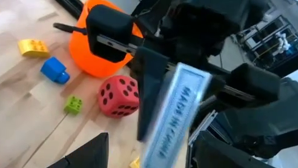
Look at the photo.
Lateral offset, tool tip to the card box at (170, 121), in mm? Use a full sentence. The TCP must translate sideways to align with the card box at (170, 121), by 11 mm to the right.
